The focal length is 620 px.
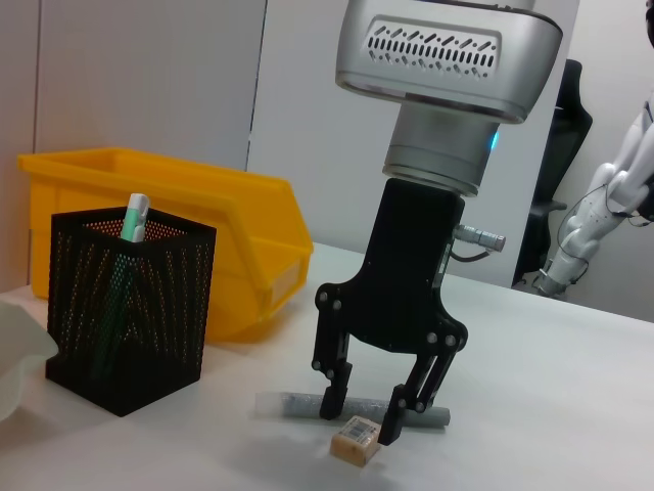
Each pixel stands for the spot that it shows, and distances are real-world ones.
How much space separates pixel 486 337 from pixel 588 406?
0.430 feet

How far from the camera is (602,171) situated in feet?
6.42

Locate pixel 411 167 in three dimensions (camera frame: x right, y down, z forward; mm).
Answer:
(45, -40, 310)

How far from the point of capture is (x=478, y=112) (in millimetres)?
274

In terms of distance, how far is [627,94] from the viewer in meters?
2.35

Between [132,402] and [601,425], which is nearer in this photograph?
[132,402]

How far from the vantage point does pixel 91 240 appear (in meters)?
0.36

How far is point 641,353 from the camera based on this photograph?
2.071 ft

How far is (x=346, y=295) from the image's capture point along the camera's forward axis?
0.34 metres

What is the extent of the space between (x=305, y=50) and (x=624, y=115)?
6.308 feet

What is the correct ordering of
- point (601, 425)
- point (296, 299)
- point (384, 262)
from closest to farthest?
point (384, 262) → point (601, 425) → point (296, 299)

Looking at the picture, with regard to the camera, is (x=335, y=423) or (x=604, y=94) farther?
(x=604, y=94)

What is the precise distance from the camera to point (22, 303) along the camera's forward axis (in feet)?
1.71

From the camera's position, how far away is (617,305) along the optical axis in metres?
2.50

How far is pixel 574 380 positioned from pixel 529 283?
193.8cm

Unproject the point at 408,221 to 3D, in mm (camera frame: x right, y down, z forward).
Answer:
(45, -14, 317)

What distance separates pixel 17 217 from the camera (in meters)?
0.53

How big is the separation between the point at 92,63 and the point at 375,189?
41.9 cm

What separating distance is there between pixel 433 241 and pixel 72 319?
0.739ft

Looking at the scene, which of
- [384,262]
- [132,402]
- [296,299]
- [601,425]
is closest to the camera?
[384,262]

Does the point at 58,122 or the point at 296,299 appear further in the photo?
the point at 296,299

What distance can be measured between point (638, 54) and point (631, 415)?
2212 millimetres

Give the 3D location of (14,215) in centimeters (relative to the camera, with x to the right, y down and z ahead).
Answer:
(-25.7, -2.8, 53.0)
